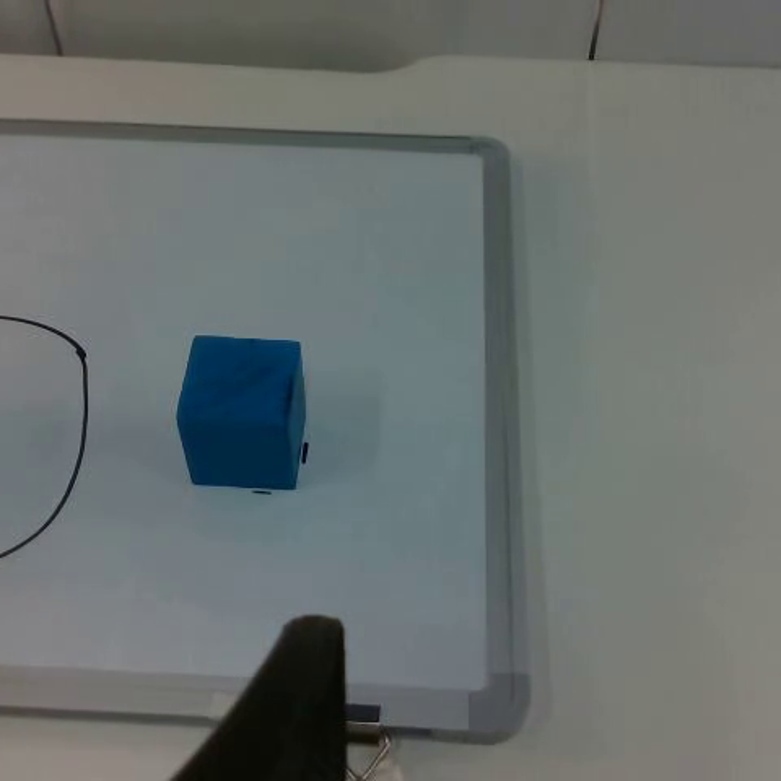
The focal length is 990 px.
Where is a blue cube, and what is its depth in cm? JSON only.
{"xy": [243, 410], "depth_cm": 42.7}
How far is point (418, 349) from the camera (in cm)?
52.2
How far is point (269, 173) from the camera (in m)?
0.618
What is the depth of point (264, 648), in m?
0.411
